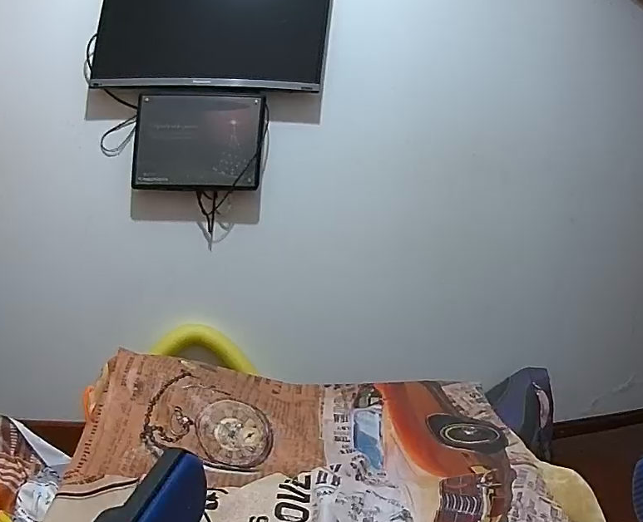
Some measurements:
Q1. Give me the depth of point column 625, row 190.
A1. ~1.84 m

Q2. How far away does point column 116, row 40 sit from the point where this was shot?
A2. ~1.41 m

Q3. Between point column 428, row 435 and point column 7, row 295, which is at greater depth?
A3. point column 7, row 295

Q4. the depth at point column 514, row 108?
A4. ~1.72 m

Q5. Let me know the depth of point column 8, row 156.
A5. ~1.45 m

